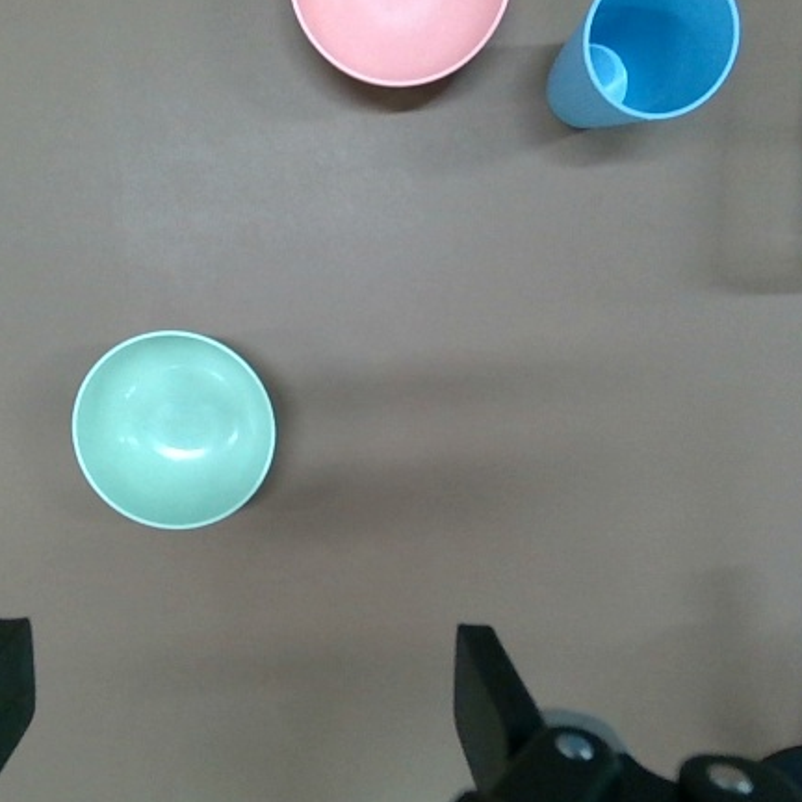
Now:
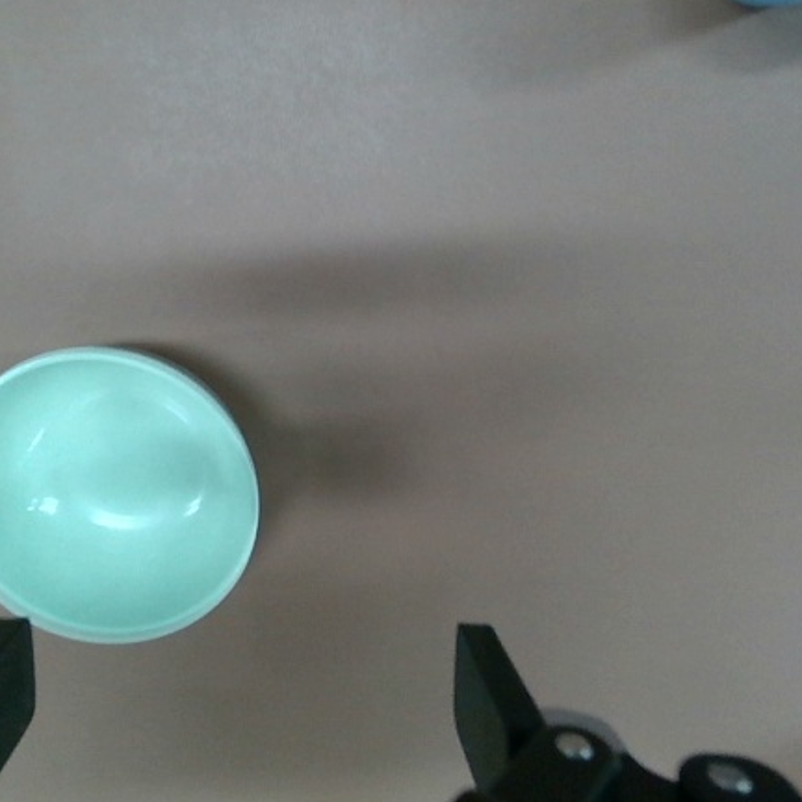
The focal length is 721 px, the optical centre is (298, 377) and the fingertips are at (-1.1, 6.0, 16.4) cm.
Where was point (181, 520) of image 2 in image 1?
[220, 453]
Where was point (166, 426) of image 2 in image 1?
[214, 389]
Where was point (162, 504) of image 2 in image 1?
[208, 442]
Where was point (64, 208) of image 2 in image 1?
[151, 248]
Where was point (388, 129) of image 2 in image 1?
[358, 200]
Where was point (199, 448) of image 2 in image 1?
[235, 405]
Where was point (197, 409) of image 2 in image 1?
[236, 376]
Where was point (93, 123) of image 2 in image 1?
[172, 196]
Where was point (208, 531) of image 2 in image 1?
[240, 460]
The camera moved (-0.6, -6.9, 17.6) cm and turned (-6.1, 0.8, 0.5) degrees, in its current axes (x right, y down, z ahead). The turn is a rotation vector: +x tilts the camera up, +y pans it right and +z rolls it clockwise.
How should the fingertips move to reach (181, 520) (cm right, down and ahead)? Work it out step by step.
Same point in image 1: (220, 453)
Lens distortion: small
Without the rotation = (220, 453) rotated by (6.1, -0.8, -0.5) degrees = (211, 377)
Parallax in y = 377 − 520 = -143 px
Pixels from centre = 377 − 377 = 0 px
Depth = (focal length × move down − pixels from centre × move ahead) / parallax = (721 × (-6.9) − 0 × 17.6) / (-143) = (-4974.9 − 0) / (-143) = -4974.9 / (-143) = 34.8 cm
Right of the camera = (x − centre x) × depth / focal length = (181 − 298) × 34.8 / 721 = -5.6 cm
Down from the camera = (y − centre y) × depth / focal length = (520 − 377) × 34.8 / 721 = 6.9 cm
From the fingertips = (right, down, depth) − fingertips = (-5.6, 6.9, 34.8) − (-1.1, 6.0, 16.4) = (-4.5, 0.9, 18.4) cm
Between the fingers? no
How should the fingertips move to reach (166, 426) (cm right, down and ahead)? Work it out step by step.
Same point in image 1: (214, 389)
Lens distortion: small
Without the rotation = (214, 389) rotated by (6.1, -0.8, -0.5) degrees = (203, 313)
Parallax in y = 313 − 426 = -113 px
Pixels from centre = 313 − 377 = -64 px
Depth = (focal length × move down − pixels from centre × move ahead) / parallax = (721 × (-6.9) − (-64) × 17.6) / (-113) = (-4974.9 − (-1126.4)) / (-113) = -3848.5 / (-113) = 34.1 cm
Right of the camera = (x − centre x) × depth / focal length = (166 − 298) × 34.1 / 721 = -6.2 cm
Down from the camera = (y − centre y) × depth / focal length = (426 − 377) × 34.1 / 721 = 2.3 cm
From the fingertips = (right, down, depth) − fingertips = (-6.2, 2.3, 34.1) − (-1.1, 6.0, 16.4) = (-5.1, -3.7, 17.7) cm
Between the fingers? no
